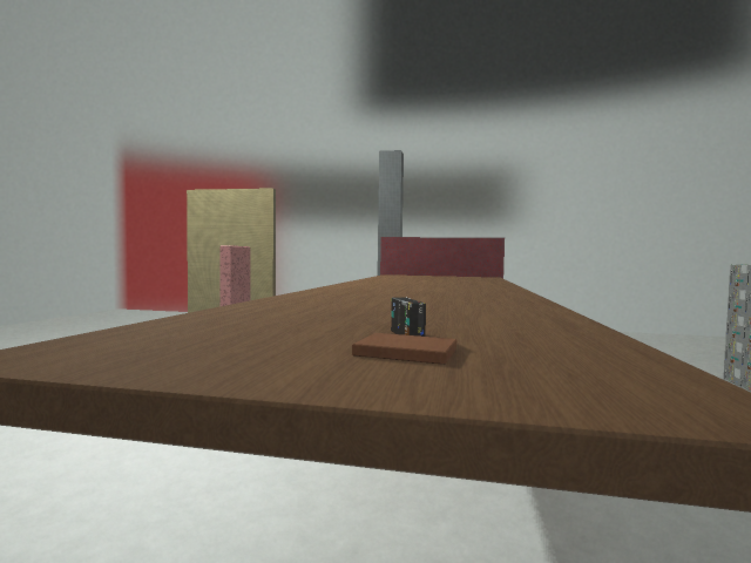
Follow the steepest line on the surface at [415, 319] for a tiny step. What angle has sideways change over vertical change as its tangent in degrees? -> 0°.
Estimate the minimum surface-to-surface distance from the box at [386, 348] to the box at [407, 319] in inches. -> 0.6 in.
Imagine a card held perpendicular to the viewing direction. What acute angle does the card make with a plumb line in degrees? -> 3°.
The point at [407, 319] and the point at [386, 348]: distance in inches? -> 2.9 in.
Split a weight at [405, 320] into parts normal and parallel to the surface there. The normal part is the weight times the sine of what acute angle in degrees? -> 0°.
